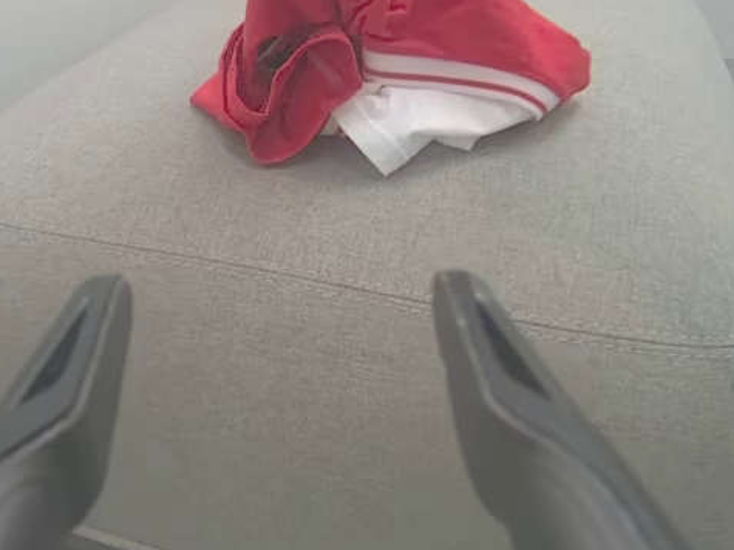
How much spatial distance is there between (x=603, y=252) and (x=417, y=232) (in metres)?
0.093

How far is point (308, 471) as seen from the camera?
0.417 meters

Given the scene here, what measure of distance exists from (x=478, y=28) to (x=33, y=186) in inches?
11.00

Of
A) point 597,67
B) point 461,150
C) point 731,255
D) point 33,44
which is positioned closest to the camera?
point 731,255

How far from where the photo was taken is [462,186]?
421 millimetres

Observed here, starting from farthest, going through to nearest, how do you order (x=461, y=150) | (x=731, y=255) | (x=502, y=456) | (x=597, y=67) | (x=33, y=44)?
(x=33, y=44) → (x=597, y=67) → (x=461, y=150) → (x=731, y=255) → (x=502, y=456)

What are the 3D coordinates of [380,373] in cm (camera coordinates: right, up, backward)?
(0.7, -4.9, -38.4)

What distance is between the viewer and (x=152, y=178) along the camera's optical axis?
1.428 feet

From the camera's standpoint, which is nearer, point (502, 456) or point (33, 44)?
point (502, 456)

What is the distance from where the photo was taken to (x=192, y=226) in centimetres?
41.1

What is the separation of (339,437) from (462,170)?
0.163m

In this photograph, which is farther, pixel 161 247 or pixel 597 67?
pixel 597 67

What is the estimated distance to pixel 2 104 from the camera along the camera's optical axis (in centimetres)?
89.5

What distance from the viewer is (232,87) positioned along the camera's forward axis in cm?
41.8

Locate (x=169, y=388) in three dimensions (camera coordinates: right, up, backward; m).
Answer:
(-0.110, -0.064, -0.415)

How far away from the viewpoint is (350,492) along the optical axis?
419 mm

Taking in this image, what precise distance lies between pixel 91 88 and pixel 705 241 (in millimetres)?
416

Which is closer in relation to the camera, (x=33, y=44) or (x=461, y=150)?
(x=461, y=150)

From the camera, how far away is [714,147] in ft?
1.595

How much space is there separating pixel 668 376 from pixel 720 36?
4.425 ft

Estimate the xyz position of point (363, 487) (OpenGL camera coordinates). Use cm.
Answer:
(-0.2, -11.5, -41.4)

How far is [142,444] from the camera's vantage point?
44.2 cm

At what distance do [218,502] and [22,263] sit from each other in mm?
184
